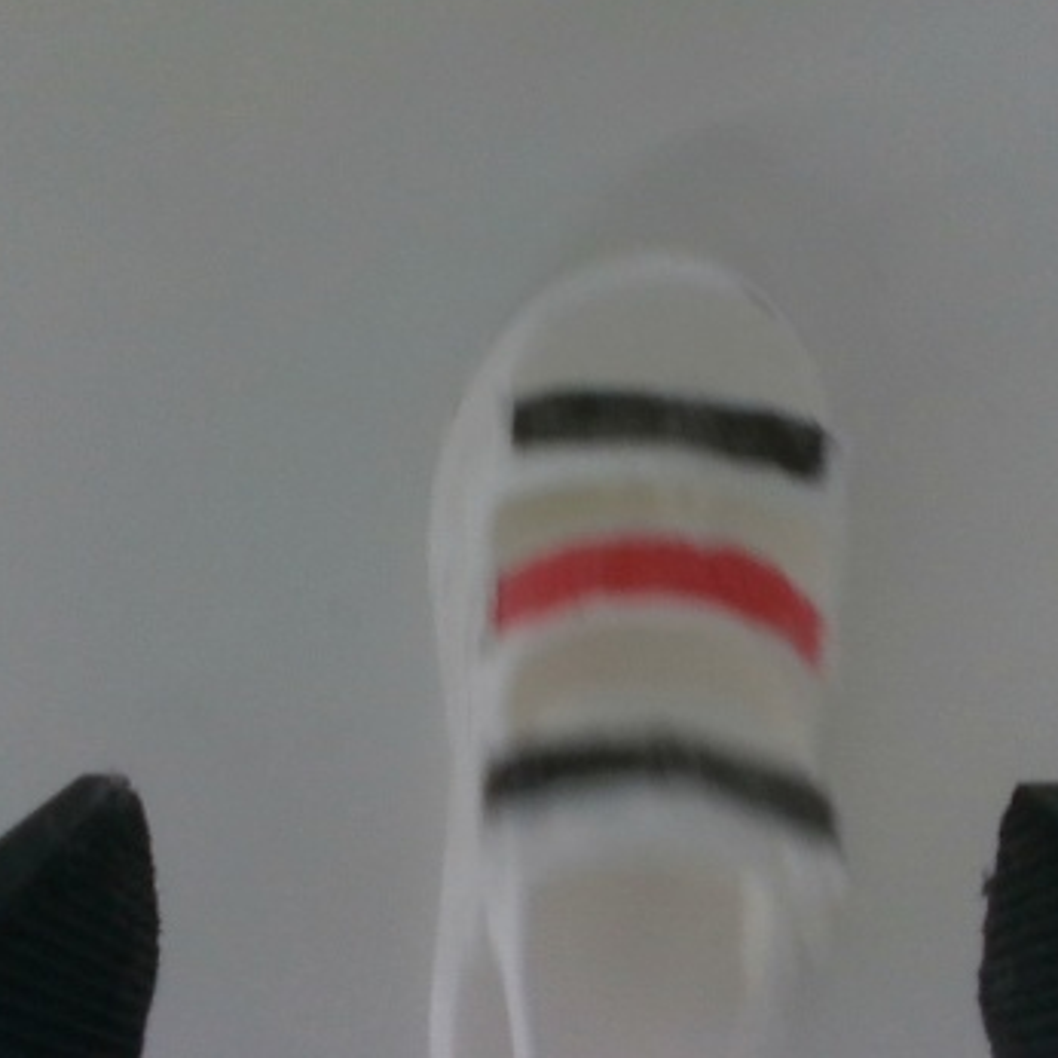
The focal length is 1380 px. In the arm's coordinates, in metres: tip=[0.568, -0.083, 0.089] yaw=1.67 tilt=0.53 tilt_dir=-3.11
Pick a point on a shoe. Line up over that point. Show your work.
Shoe: pixel (652, 646)
Where the gripper would land: (533, 853)
Gap right in the picture: about 0.014 m
Gap up in the picture: about 0.024 m
Picture right, in the arm's axes = (cos(yaw), sin(yaw)) = (cos(1.67), sin(1.67)) = (-0.099, 0.995)
Picture up, in the arm's axes = (-sin(yaw), cos(yaw)) = (-0.995, -0.099)
Move = gap right * picture right + gap up * picture up = 0.014 * (-0.099, 0.995) + 0.024 * (-0.995, -0.099) = (-0.025, 0.012) m
Target = tip + move = (0.568, -0.083) + (-0.025, 0.012) = (0.543, -0.071) m
Length of the move = sqrt((-0.025)^2 + 0.012^2) = 0.028 m
Already lined up (within 0.02 m)? 0.028 >= 0.02, so no
